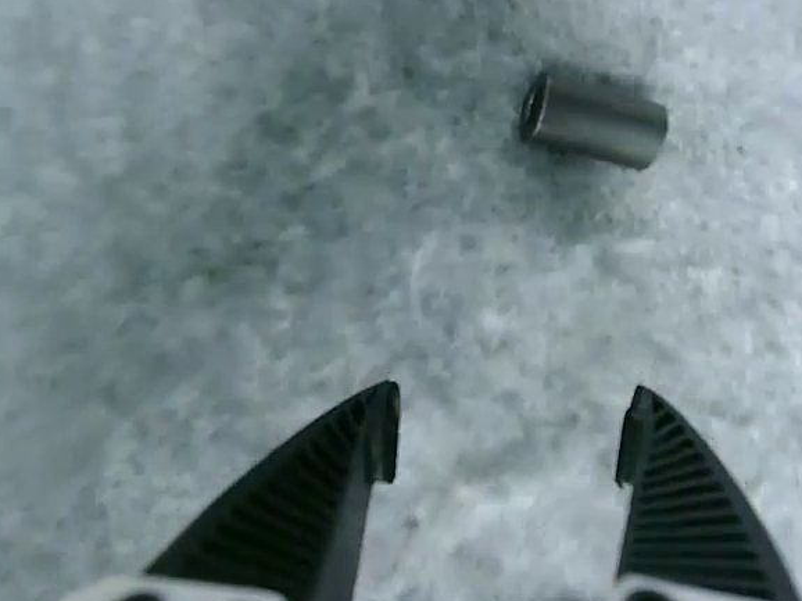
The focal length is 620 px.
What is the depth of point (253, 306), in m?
0.149
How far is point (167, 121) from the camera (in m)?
0.143
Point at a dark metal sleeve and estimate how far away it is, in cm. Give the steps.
Position in the image: (568, 114)
Endpoints: (523, 103), (663, 138)
Size in pixels = sqrt((663 - 523)^2 + (138 - 103)^2) = 144 px
True size: about 3.5 cm
Distance = focal length * true size / size in pixels = 620 * 3.5 / 144 = 15.1 cm
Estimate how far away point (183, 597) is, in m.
0.071
